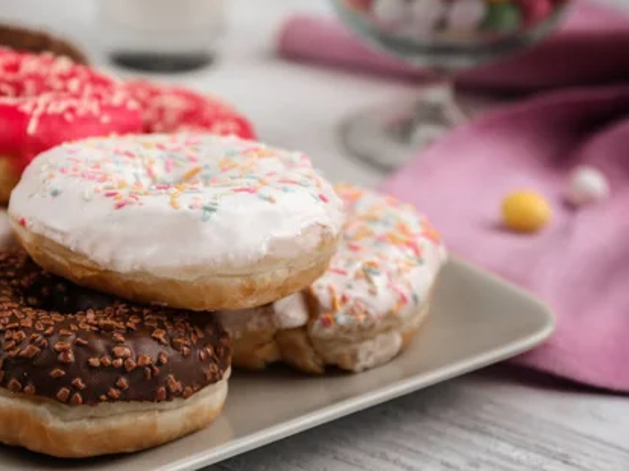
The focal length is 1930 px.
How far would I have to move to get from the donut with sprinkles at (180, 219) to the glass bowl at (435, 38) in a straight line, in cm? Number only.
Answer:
27.0
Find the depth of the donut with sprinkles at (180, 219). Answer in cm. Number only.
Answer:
53.4
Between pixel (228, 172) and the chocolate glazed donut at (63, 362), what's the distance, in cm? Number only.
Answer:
9.1
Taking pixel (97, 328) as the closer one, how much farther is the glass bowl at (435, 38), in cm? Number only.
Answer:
24.9
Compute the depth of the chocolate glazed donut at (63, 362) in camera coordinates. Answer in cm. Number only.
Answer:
51.4
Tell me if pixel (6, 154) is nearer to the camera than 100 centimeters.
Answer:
yes
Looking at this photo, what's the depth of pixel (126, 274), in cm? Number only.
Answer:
53.3
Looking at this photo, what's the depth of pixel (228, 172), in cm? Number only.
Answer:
57.4
